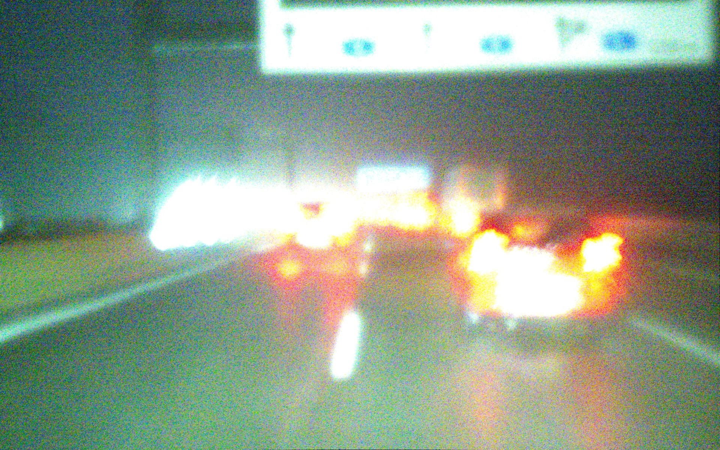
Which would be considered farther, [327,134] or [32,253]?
[327,134]

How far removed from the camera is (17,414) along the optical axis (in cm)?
909

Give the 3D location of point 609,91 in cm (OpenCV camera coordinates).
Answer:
(712, -363, 3637)

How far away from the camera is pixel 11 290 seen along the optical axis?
18327mm

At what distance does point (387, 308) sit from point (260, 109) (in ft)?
22.0

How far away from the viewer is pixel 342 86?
36.5m

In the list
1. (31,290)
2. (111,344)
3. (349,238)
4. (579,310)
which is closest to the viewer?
(579,310)

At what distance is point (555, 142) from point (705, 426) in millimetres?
27625

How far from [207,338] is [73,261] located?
9106 mm

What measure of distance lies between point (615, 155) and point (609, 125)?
86 cm

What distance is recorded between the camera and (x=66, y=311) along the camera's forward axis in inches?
693

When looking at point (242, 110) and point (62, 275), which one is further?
point (242, 110)

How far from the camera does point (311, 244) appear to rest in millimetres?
34650

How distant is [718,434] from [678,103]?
94.8 feet

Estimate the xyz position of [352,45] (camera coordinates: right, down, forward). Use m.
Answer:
(-0.14, -4.93, 36.44)

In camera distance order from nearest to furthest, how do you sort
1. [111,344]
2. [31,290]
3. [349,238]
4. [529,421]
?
[529,421] → [111,344] → [31,290] → [349,238]

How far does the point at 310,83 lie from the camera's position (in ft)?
120

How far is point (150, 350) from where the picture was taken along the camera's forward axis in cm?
1292

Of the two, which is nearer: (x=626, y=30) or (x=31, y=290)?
(x=31, y=290)

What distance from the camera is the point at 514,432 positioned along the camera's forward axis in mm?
8621

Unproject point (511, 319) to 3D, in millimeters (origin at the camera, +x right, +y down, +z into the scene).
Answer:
(1520, 971, 12703)

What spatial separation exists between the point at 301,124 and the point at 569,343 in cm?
2466

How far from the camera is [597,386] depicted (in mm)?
12671
